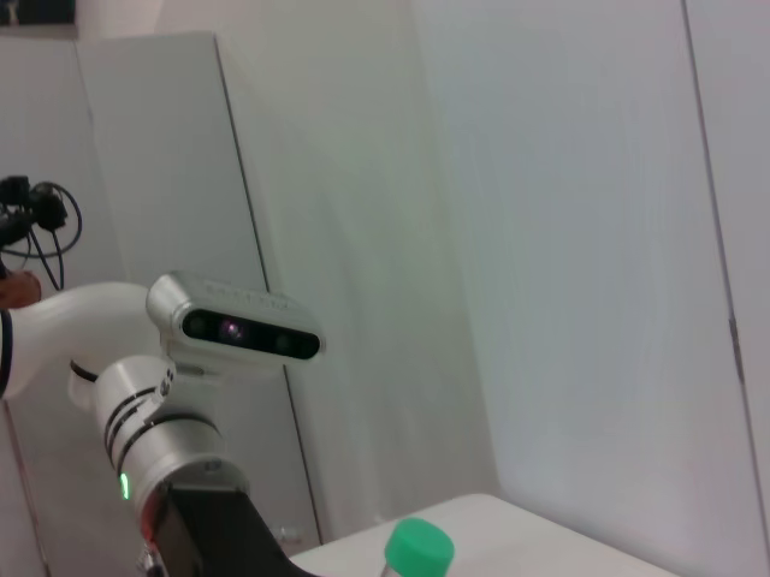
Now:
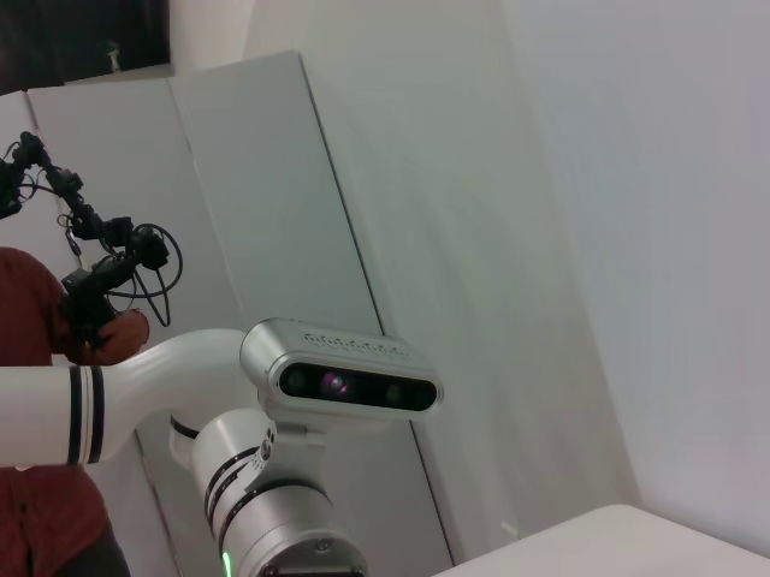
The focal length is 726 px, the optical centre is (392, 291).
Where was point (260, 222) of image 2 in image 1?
[159, 200]
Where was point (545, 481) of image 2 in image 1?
[417, 473]
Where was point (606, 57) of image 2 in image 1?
[504, 83]
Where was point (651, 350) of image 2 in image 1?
[519, 351]
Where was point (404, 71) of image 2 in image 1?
[319, 68]
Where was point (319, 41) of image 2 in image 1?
[236, 26]
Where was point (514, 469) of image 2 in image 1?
[390, 461]
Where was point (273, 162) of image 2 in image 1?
[178, 141]
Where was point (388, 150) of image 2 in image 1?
[296, 143]
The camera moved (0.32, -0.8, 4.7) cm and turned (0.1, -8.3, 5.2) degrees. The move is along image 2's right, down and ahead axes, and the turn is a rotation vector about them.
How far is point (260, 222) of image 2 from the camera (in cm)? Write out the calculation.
Same point in image 1: (159, 200)
Lens distortion: small
With the camera's turn undone = (159, 200) rotated by (-0.1, 8.3, -5.2) degrees = (264, 221)
Shift in x = 264 - 260 = 4 px, too small to triangulate
Depth by eye ≈ 181.0 cm
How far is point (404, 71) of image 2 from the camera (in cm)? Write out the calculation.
Same point in image 1: (319, 68)
Lens distortion: small
With the camera's turn undone = (319, 68) rotated by (-0.1, 8.3, -5.2) degrees = (405, 73)
Shift in y = 73 - 71 = 2 px, too small to triangulate
Depth by eye ≈ 141.9 cm
